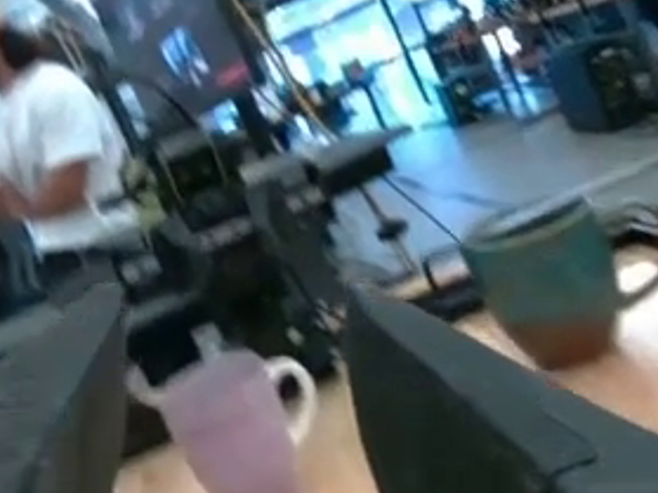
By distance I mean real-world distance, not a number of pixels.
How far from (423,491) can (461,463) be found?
0.035 feet

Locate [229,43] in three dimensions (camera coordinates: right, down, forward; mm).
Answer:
(-150, -306, 1134)

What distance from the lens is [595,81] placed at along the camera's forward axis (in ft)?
15.79

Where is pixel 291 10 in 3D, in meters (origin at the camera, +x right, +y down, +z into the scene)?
(-0.273, -1.682, 5.408)

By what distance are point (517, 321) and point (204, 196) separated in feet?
0.84

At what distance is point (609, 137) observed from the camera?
4615 mm

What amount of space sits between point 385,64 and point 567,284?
16.819 feet

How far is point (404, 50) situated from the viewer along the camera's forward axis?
556.3cm

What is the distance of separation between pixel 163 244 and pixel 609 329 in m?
0.33

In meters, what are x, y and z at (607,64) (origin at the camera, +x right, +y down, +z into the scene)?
(1.581, -1.070, 4.786)

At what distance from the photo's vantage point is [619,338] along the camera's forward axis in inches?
24.69

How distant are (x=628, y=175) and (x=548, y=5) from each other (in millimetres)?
1733

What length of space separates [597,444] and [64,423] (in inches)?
1.83

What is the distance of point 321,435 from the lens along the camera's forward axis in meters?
0.65

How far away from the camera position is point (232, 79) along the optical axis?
1155 millimetres

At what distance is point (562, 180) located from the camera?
411.3 centimetres

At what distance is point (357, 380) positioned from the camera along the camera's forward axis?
11.1 cm

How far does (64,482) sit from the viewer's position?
73 mm
